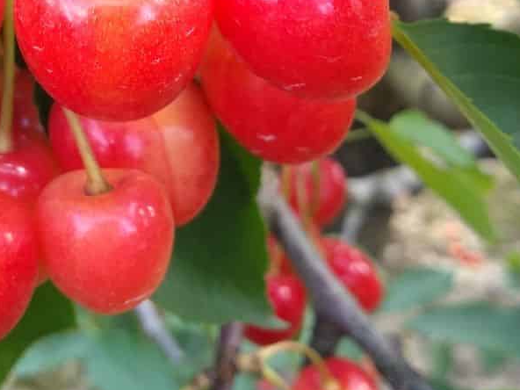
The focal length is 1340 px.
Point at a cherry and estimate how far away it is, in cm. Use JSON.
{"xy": [113, 25], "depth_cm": 15.4}
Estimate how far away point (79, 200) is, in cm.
17.5
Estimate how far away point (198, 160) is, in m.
0.191
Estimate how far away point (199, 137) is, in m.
0.191
